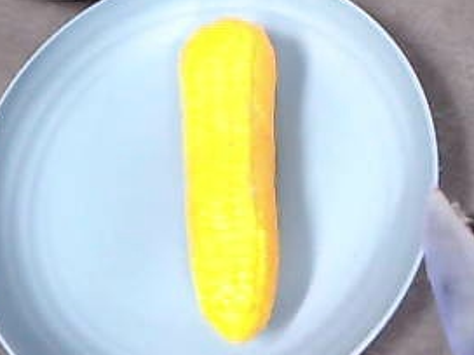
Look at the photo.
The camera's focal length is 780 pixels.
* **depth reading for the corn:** 323 mm.
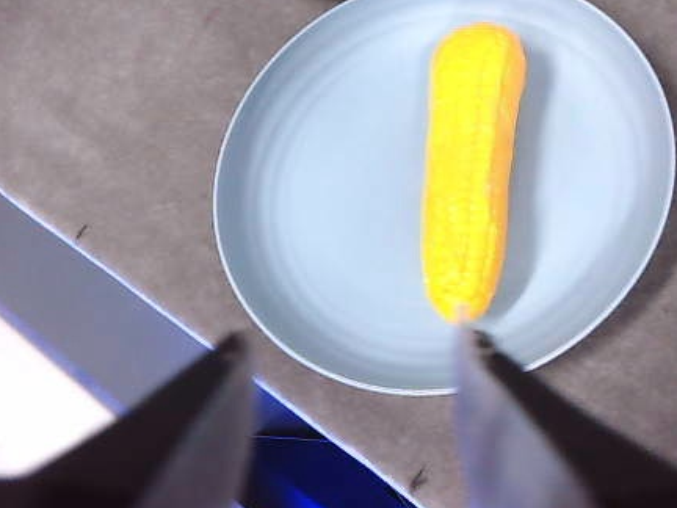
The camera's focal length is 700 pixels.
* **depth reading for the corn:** 299 mm.
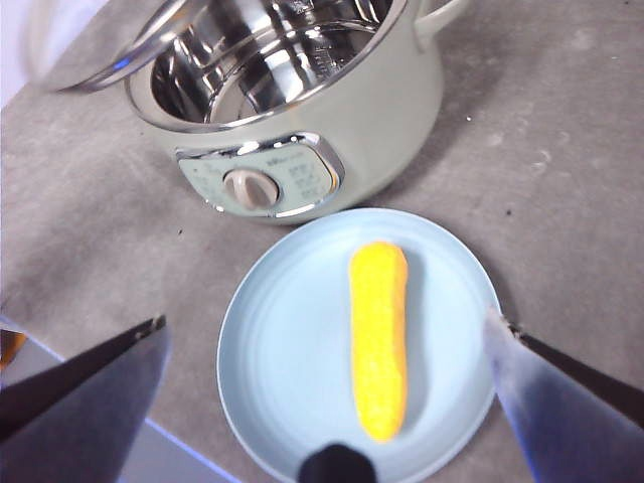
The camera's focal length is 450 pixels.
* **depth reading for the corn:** 310 mm.
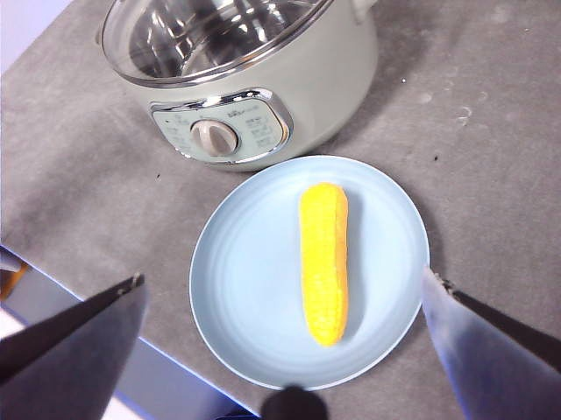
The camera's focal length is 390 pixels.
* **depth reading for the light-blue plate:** 350 mm.
